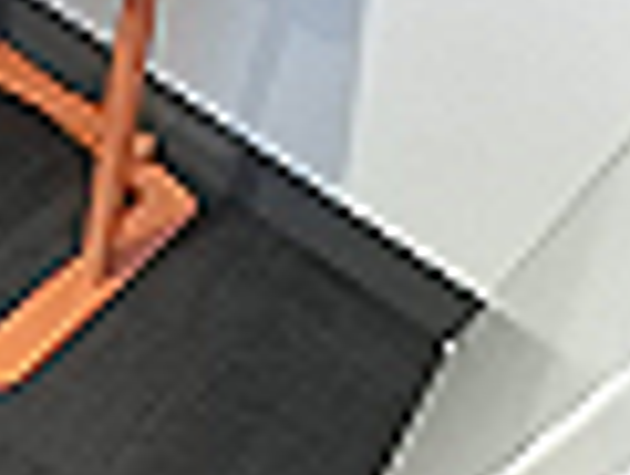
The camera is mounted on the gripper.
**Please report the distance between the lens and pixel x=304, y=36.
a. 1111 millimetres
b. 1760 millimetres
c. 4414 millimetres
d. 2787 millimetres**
a. 1111 millimetres

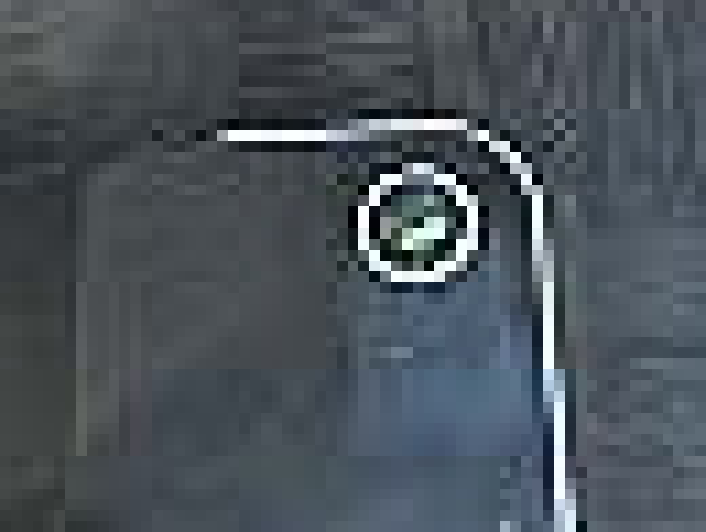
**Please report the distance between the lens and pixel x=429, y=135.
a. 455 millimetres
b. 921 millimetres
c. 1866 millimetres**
a. 455 millimetres

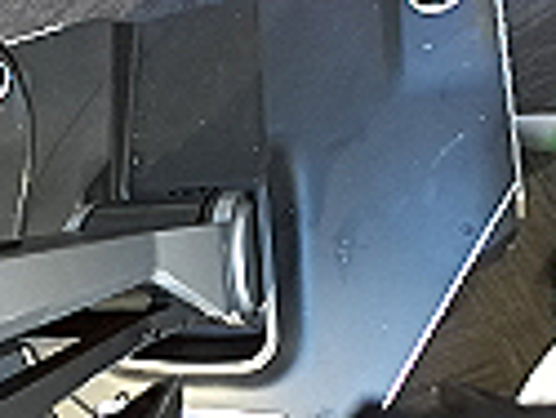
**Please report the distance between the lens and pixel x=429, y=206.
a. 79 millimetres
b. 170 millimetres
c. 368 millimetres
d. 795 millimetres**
c. 368 millimetres

